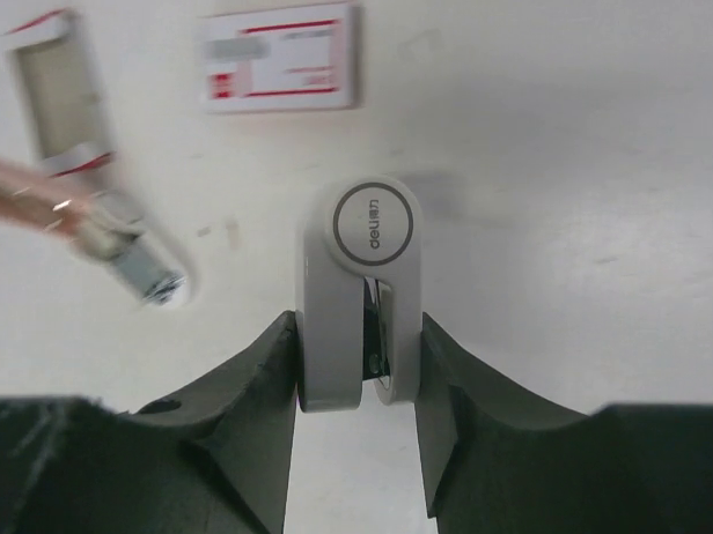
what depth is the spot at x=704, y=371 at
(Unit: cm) 16.4 centimetres
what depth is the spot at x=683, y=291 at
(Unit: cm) 16.2 centimetres
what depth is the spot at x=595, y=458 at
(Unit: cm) 3.8 centimetres
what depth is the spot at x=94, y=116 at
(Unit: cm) 22.7 centimetres
